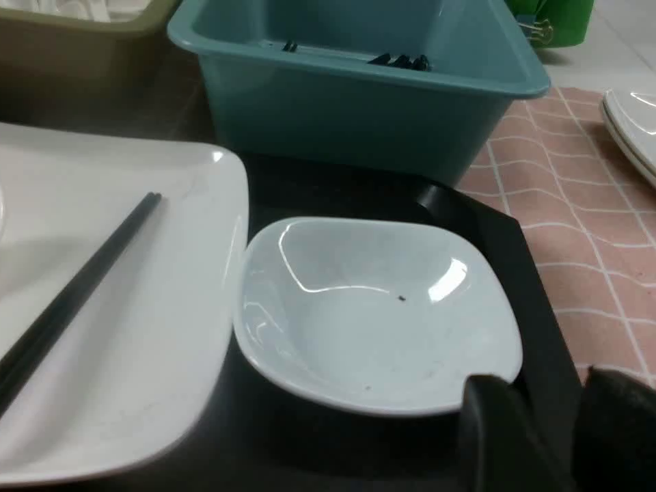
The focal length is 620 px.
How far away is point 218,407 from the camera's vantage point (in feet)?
0.854

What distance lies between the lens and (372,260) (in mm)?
325

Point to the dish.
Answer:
[376, 307]

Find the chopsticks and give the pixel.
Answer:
(55, 322)

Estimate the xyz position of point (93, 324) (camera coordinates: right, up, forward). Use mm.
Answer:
(-110, -37, 292)

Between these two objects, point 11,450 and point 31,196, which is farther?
point 31,196

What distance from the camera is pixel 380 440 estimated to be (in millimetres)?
254

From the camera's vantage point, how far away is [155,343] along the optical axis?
0.937 ft

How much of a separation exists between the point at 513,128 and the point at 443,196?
148 millimetres

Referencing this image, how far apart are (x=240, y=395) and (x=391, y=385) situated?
2.62 inches

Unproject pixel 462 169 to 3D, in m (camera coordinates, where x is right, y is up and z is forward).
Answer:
(0.086, 0.049, 0.398)

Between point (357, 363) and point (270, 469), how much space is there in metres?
0.067

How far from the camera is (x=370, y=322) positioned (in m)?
0.308

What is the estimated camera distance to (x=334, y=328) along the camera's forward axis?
0.303 metres

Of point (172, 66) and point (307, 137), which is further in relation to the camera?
point (172, 66)

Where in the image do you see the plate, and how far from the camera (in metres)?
(156, 329), 0.293 metres

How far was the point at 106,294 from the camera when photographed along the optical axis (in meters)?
0.309

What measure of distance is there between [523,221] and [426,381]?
16.7 centimetres

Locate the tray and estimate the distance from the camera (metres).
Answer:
(529, 273), 0.319 metres

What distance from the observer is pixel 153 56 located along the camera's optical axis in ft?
1.516

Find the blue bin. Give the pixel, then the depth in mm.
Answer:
(349, 109), 366 mm

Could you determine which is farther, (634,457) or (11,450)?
(11,450)
